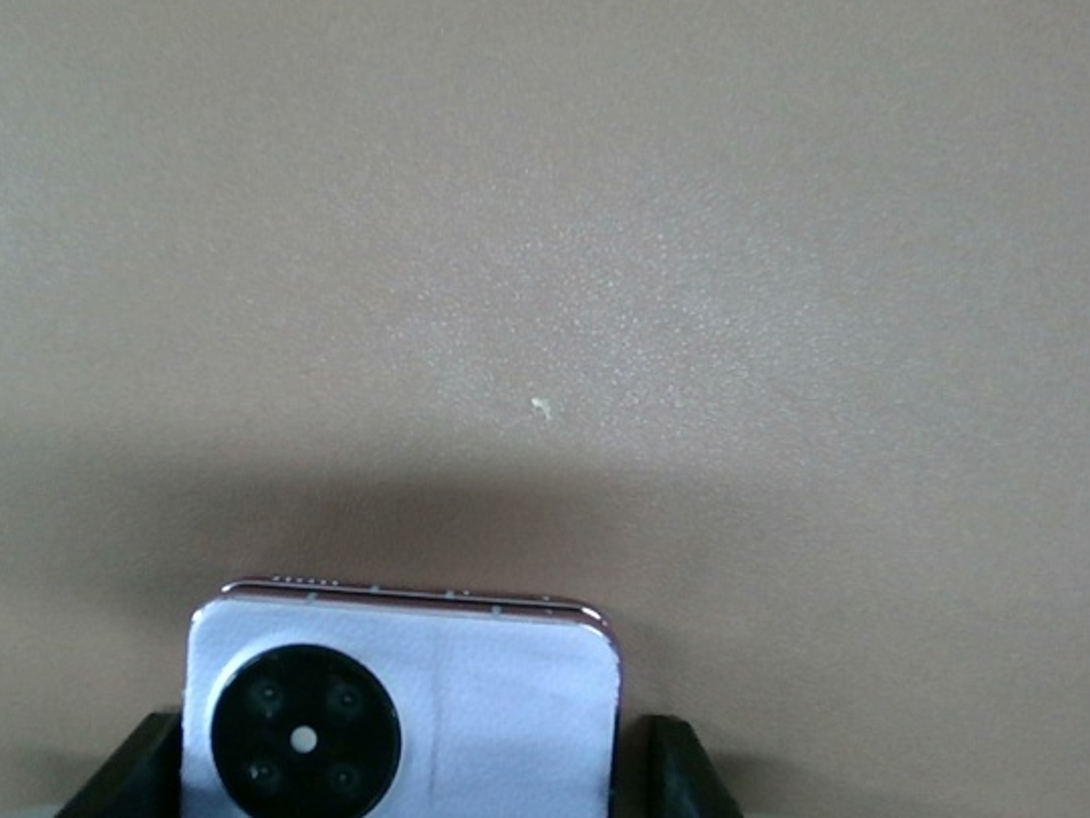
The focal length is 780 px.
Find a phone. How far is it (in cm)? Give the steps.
Pixel: (397, 752)
Endpoints: (184, 743), (610, 765)
Span in pixels = √((610 − 184)² + (765 − 743)²) = 427 px
True span ≈ 7.1 cm
Depth = focal length × true span ÷ span in pixels = 780 × 7.1 ÷ 427 = 13.0 cm
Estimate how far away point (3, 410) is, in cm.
14.6
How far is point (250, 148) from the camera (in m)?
0.14
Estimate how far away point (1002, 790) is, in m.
0.14
